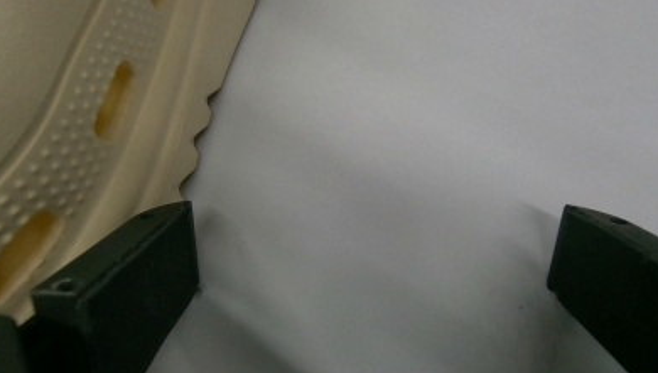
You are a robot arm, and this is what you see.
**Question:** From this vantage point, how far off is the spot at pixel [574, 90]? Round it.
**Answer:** 13 cm

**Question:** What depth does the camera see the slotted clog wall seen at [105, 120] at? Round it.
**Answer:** 12 cm

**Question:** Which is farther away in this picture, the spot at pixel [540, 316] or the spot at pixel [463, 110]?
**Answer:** The spot at pixel [463, 110]

